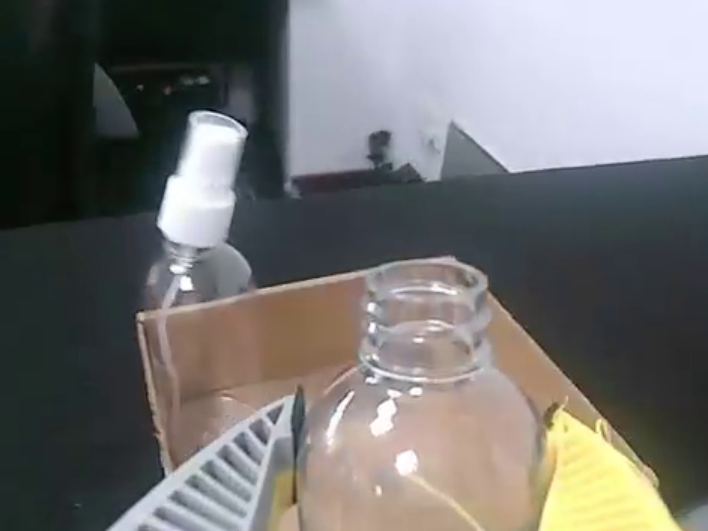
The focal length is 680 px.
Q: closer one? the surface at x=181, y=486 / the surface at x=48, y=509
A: surface at x=181, y=486
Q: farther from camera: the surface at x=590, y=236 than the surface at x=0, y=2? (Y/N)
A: N
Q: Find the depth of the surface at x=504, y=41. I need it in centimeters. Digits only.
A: 120.9
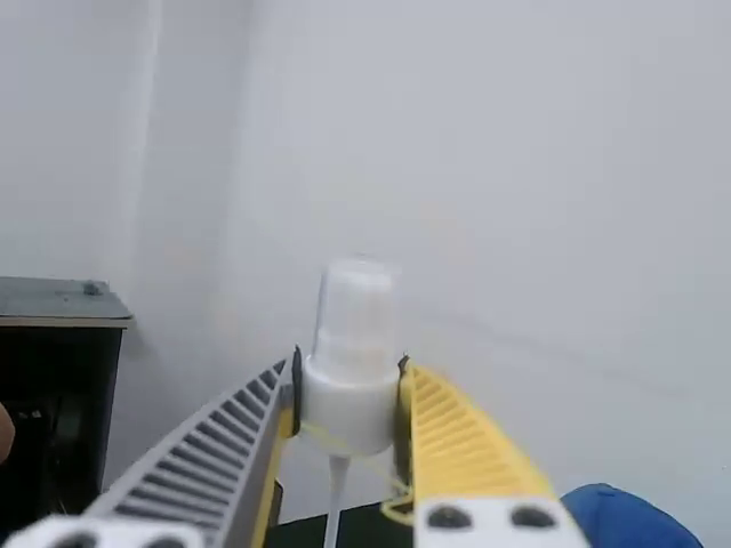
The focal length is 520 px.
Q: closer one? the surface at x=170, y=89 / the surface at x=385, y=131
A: surface at x=385, y=131
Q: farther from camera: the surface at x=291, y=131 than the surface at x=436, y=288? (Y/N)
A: Y
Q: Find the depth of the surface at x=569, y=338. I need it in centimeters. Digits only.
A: 72.1
